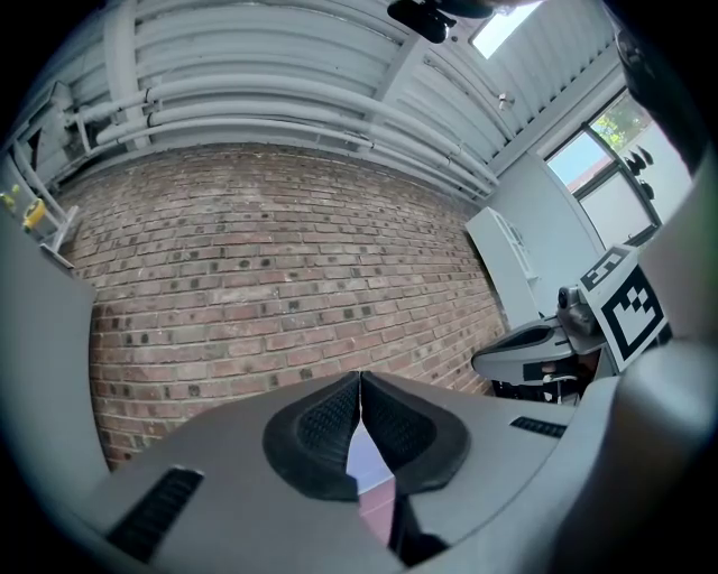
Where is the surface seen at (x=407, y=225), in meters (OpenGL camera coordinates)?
(0.311, 0.400, -1.040)

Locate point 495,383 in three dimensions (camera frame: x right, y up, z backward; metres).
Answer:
(0.837, -0.598, -0.798)

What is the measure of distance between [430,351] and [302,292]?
2.048ft

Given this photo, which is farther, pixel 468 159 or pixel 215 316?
pixel 468 159

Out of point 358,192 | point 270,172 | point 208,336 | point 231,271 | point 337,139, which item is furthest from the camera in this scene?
point 337,139

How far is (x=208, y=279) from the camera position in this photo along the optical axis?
474 mm

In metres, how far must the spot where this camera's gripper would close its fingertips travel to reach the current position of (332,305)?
0.533

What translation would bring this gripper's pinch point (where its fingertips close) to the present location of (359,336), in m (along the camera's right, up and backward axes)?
(-0.009, -0.134, -0.517)

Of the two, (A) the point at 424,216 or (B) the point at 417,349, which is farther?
(A) the point at 424,216

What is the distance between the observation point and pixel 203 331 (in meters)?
0.416

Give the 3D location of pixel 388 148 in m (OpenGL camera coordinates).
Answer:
(0.235, 1.132, -1.140)

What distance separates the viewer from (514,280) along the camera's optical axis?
1.024 m

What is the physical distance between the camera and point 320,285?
64.3 centimetres

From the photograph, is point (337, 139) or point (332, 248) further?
point (337, 139)

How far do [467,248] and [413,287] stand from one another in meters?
0.873

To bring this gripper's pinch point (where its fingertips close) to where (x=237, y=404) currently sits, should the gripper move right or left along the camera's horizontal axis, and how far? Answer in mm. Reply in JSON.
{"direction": "left", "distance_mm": 65}

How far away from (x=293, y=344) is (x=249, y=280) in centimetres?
27.3

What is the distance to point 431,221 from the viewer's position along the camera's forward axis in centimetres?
120.1

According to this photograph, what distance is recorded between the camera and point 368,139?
1051mm

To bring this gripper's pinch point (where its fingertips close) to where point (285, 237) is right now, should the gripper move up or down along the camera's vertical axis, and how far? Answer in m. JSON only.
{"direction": "up", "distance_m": 0.264}

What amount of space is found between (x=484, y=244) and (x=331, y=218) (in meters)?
1.247

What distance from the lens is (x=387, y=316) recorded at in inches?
28.04

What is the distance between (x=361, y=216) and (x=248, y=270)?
63.0 cm

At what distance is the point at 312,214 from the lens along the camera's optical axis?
0.762 meters

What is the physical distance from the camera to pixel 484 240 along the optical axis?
1203 millimetres

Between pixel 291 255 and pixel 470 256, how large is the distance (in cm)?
137.5

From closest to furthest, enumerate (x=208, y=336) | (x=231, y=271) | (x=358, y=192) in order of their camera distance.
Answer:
(x=208, y=336) → (x=231, y=271) → (x=358, y=192)
